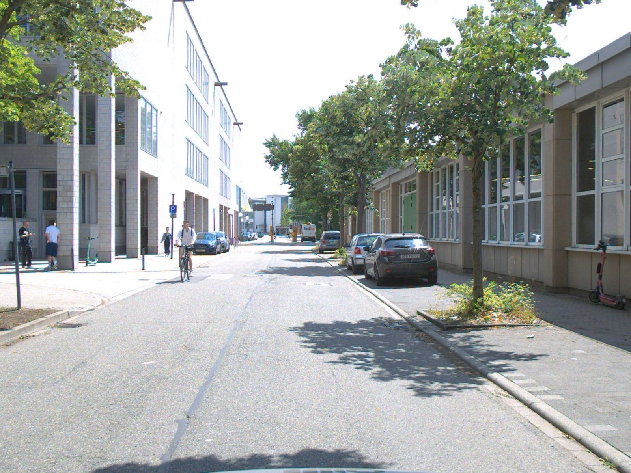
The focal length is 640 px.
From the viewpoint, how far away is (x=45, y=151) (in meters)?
35.0

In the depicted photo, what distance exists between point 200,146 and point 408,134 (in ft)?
170

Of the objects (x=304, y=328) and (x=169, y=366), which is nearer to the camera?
(x=169, y=366)

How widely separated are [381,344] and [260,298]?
19.8ft

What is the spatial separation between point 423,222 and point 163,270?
12471 millimetres

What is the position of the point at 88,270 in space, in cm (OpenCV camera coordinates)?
(-869, 125, 2424)

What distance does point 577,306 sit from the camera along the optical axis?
12664 mm

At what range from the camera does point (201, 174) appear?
62.2 metres

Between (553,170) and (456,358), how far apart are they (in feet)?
28.1

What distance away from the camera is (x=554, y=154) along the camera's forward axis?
593 inches

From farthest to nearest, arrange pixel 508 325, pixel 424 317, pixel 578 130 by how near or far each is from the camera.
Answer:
1. pixel 578 130
2. pixel 424 317
3. pixel 508 325

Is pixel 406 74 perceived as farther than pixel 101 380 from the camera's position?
Yes

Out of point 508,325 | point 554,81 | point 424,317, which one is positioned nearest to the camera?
point 554,81

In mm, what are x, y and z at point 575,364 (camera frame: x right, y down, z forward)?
(3000, 1401, 7418)

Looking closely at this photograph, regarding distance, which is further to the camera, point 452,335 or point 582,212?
point 582,212

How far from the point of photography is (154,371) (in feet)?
23.2

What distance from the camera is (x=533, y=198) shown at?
58.0 feet

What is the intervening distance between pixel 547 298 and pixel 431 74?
6292mm

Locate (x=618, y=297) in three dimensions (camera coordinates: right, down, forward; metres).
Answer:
(5.78, 1.11, 12.31)

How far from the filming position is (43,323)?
10.7 meters

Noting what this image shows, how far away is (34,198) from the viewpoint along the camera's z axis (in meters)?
35.0

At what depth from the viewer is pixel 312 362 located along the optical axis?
25.1 feet

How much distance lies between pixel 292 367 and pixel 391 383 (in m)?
1.18
